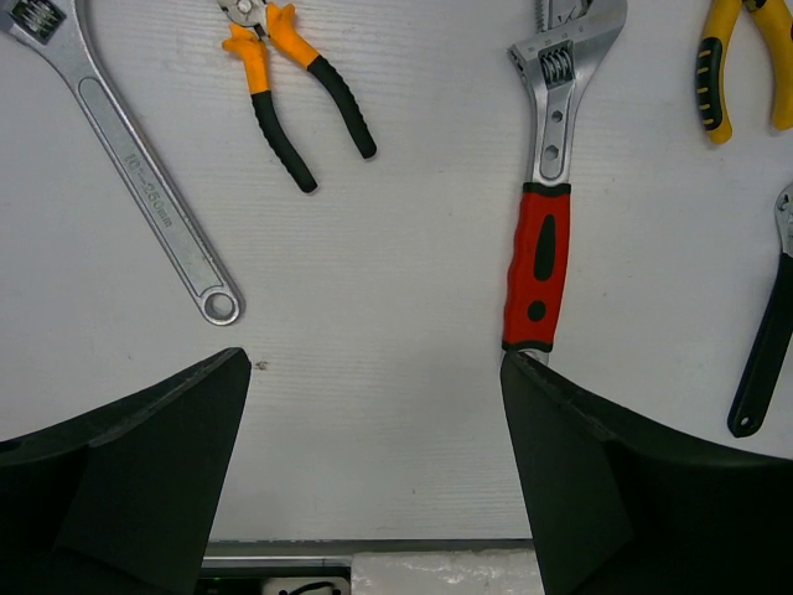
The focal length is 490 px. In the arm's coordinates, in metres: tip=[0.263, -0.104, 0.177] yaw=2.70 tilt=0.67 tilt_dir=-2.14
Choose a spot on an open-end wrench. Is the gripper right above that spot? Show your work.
Open-end wrench: at (51, 25)
Where the gripper would land: (358, 276)
Gap right in the image ≈ -0.161 m
Gap up in the image ≈ 0.137 m
Image right, in the arm's axes = (cos(yaw), sin(yaw)) = (cos(2.70), sin(2.70)) = (-0.904, 0.427)
Image up, in the arm's axes = (-sin(yaw), cos(yaw)) = (-0.427, -0.904)
Move = gap right × image right + gap up × image up = -0.161 × (-0.904, 0.427) + 0.137 × (-0.427, -0.904) = (0.087, -0.193) m
New position = tip + move = (0.263, -0.104) + (0.087, -0.193) = (0.350, -0.297) m
Distance to move = √(0.087² + (-0.193)²) = 0.212 m
Lined up (within 0.02 m)? 0.212 ≥ 0.02, so no
